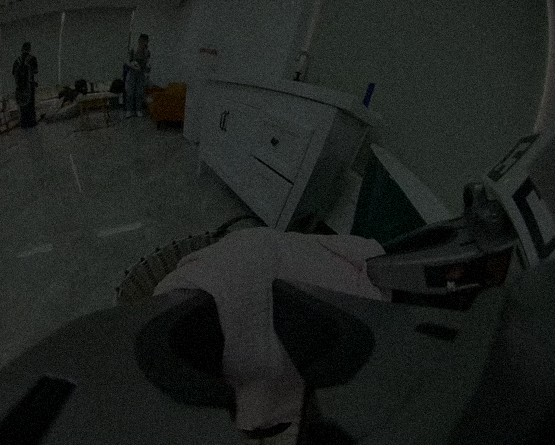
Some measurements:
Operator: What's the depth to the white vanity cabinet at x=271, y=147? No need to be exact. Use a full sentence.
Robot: Relative to the camera, the white vanity cabinet at x=271, y=147 sits at a depth of 0.67 meters.
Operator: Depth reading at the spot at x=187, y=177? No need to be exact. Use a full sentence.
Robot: The camera is separated from the spot at x=187, y=177 by 1.20 meters.
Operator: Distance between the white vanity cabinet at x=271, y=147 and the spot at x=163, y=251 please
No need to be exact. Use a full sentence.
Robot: The spot at x=163, y=251 lies at a distance from the white vanity cabinet at x=271, y=147 of about 0.58 meters.
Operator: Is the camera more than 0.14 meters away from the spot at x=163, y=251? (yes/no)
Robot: yes
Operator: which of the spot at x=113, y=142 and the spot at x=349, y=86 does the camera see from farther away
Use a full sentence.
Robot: Given the spot at x=113, y=142 and the spot at x=349, y=86, the farther one from the lens is the spot at x=113, y=142.
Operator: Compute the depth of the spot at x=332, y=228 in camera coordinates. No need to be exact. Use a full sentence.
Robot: The camera sees the spot at x=332, y=228 at a depth of 1.14 meters.
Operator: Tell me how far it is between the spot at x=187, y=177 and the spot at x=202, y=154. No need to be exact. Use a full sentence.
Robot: In the real scene, the spot at x=187, y=177 and the spot at x=202, y=154 are separated by 0.24 meters, point to point.
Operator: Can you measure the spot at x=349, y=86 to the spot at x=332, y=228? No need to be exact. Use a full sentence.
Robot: In the real scene, the spot at x=349, y=86 and the spot at x=332, y=228 are separated by 0.95 meters, point to point.
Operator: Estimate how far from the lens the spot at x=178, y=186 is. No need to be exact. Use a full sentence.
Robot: Looking through the camera, the spot at x=178, y=186 is about 1.09 meters away.
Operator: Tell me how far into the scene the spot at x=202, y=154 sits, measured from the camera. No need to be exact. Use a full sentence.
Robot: The estimated depth of the spot at x=202, y=154 from the camera is 1.15 meters.
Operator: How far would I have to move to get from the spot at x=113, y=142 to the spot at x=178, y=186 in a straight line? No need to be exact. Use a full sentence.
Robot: In the real scene, the spot at x=113, y=142 and the spot at x=178, y=186 are separated by 1.35 meters, point to point.
